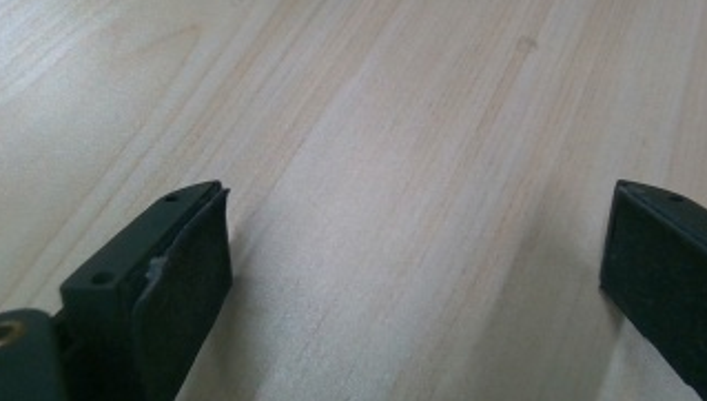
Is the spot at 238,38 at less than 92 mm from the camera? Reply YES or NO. NO
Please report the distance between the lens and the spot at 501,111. ~122 mm
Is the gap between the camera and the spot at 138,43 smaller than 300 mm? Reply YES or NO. YES
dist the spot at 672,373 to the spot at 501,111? ~68 mm
